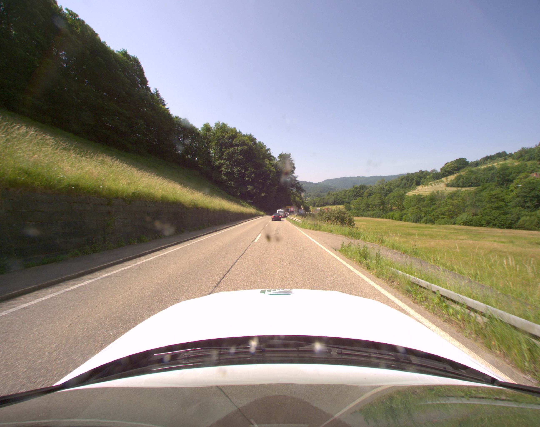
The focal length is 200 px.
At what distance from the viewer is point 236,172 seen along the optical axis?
228ft

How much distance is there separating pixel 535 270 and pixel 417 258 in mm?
31076

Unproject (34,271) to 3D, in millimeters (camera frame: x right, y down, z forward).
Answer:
(-5752, 1416, 4865)

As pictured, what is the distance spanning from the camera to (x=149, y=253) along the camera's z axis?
24.9ft

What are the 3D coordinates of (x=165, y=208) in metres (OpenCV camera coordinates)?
(-6.57, -0.24, 12.30)

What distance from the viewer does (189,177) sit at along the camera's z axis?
61396 millimetres

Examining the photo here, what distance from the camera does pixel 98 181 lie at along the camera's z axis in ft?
26.4

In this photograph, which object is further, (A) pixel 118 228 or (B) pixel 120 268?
(A) pixel 118 228

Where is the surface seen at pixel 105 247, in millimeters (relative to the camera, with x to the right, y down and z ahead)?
(-6238, 1300, 7507)

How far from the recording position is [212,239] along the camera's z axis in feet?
36.9

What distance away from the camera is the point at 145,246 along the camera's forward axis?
28.2 ft

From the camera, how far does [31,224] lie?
545 cm

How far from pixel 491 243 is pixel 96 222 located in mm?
63744

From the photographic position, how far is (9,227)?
16.3 feet

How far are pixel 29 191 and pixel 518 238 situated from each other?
269ft

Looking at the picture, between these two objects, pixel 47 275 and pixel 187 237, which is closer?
pixel 47 275

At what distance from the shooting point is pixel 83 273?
505 cm

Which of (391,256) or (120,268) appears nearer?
(120,268)

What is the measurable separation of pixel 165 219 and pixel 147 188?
2.08m

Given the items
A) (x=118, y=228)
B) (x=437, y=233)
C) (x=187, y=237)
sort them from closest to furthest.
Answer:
(x=118, y=228) → (x=187, y=237) → (x=437, y=233)

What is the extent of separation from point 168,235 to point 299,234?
326 inches

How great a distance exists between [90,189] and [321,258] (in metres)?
8.75

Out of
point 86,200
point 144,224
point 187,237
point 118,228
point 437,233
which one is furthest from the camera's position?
point 437,233
